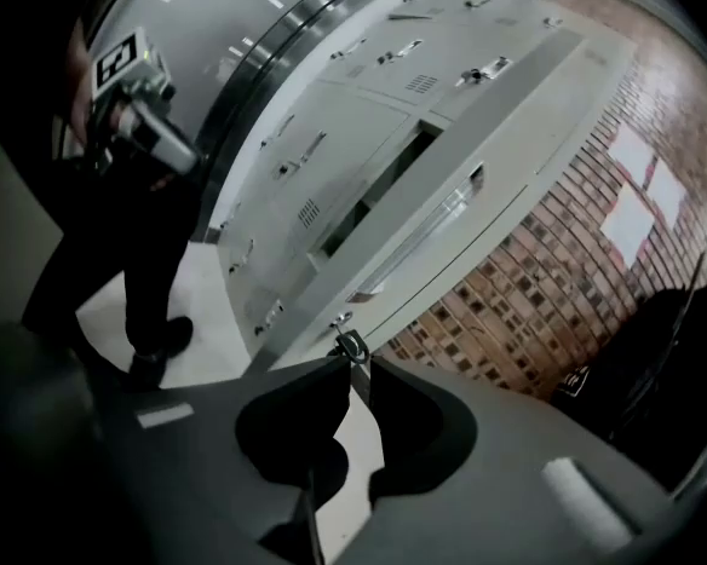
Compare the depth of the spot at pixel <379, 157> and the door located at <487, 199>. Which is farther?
It would be the spot at pixel <379, 157>.

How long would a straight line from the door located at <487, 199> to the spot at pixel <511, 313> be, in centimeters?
Best guess: 51.9 centimeters.

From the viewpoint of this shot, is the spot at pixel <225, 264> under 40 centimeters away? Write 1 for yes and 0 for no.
0

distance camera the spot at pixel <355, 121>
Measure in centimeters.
The depth is 39.1 centimeters.

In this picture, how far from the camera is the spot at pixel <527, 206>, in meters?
Depth: 0.208 meters.

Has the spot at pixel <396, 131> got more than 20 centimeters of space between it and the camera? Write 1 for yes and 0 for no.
1

